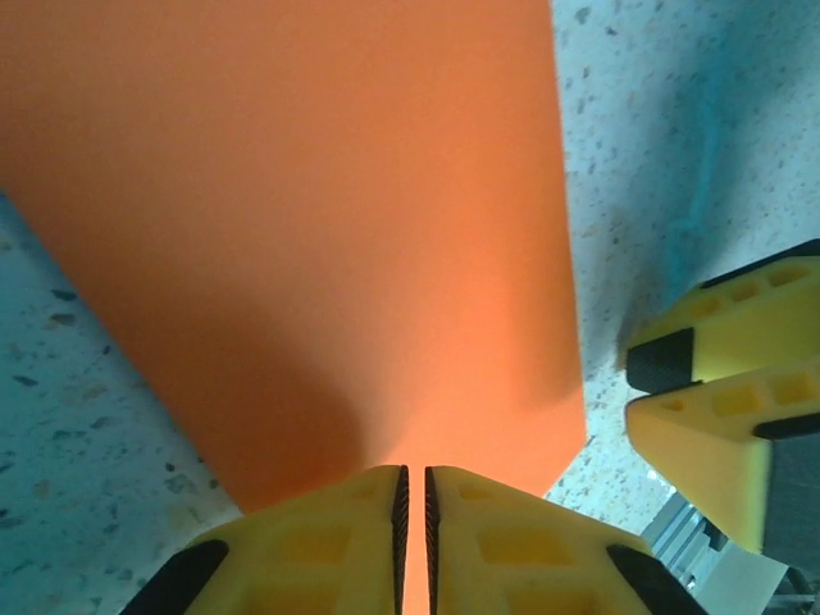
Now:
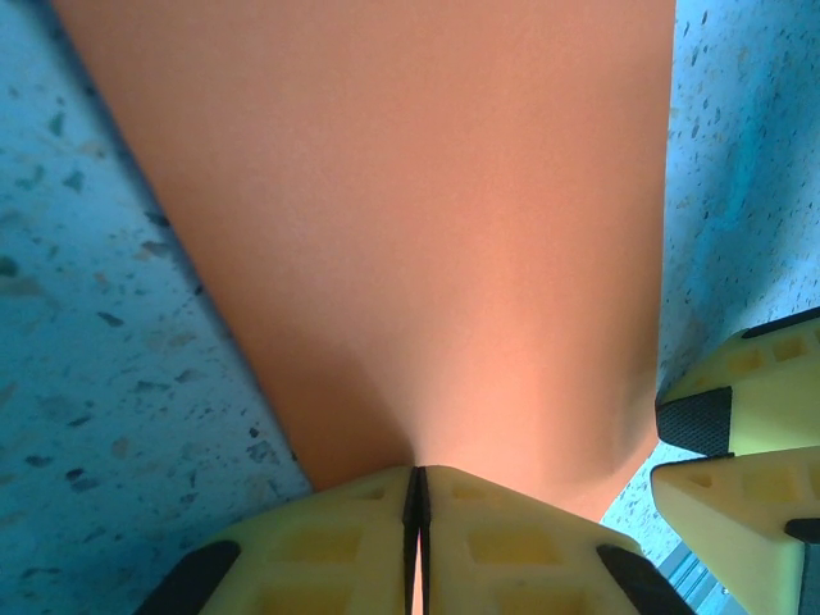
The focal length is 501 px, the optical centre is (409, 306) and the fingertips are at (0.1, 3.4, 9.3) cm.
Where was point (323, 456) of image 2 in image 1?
[247, 480]
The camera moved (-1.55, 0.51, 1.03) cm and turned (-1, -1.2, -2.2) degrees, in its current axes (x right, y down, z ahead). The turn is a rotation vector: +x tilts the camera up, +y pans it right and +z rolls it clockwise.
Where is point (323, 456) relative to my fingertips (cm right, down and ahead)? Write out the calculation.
Same point in image 1: (247, 480)
Lens distortion: small
Corrected for the turn = (247, 480) rotated by (1, 1.2, 2.2) degrees = (253, 463)
Disparity in x = 253 - 323 = -70 px
Pixels from centre = 253 - 409 = -156 px
Depth = (focal length · move right - pixels from centre · move ahead) / disparity = (501 · (-1.55) - (-156) · 1.03) / (-70) = (-776.55 - (-160.68)) / (-70) = -615.87 / (-70) = 8.8 cm
Right of the camera = (x - centre x) · depth / focal length = (323 - 409) · 8.8 / 501 = -1.5 cm
Down from the camera = (y - centre y) · depth / focal length = (456 - 306) · 8.8 / 501 = 2.6 cm
Offset = (right, down, depth) - fingertips = (-1.5, 2.6, 8.8) - (0.1, 3.4, 9.3) = (-1.6, -0.8, -0.5) cm
If I closed now, would that point be between the fingertips? yes
